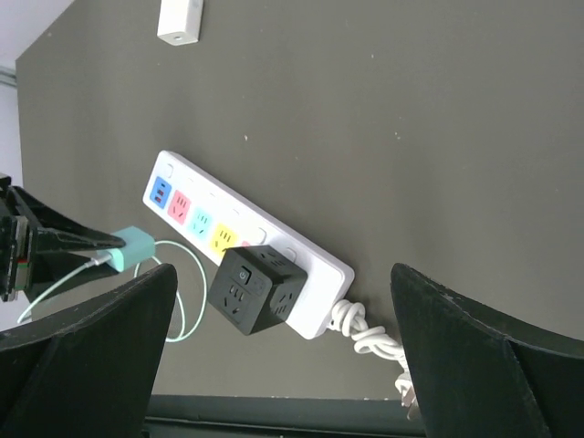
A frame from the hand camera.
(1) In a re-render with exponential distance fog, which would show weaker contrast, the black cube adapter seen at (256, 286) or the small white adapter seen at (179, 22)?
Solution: the small white adapter
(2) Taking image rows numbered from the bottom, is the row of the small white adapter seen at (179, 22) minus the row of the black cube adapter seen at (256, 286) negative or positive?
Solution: positive
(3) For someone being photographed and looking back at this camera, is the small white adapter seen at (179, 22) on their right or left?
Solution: right
